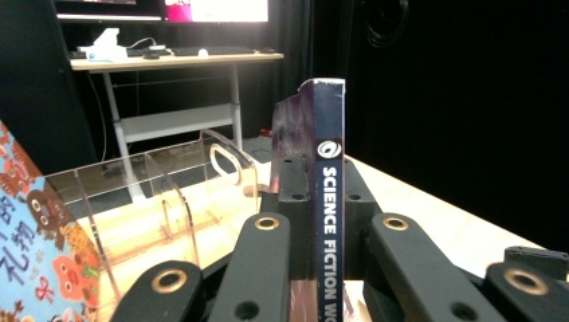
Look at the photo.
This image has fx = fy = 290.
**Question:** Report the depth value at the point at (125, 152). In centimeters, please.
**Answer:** Roughly 166.0 centimetres.

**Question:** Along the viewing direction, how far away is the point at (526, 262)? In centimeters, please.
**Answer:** Roughly 23.6 centimetres.

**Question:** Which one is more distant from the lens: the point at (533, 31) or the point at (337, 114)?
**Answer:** The point at (533, 31).

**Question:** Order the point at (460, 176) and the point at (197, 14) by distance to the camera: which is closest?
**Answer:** The point at (460, 176).

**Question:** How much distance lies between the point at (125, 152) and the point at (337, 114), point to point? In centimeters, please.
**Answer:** Roughly 184.0 centimetres.

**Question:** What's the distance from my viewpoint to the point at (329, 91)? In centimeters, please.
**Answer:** Roughly 7.1 centimetres.

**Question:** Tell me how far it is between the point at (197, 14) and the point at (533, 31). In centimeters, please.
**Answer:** Roughly 155.5 centimetres.

